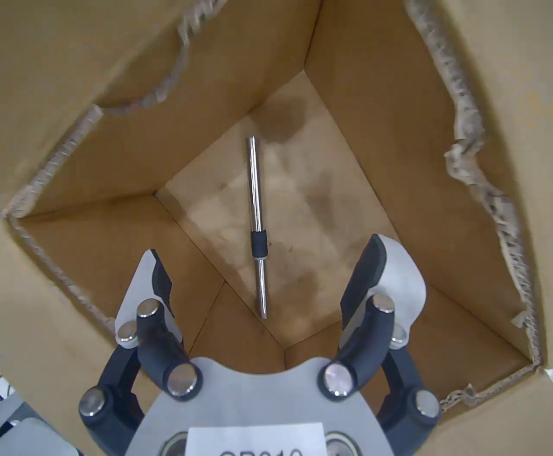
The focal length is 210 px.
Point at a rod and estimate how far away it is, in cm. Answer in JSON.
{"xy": [255, 185], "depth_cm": 23.9}
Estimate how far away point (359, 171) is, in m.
0.240
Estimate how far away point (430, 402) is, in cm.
6.3
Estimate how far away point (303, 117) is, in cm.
22.6
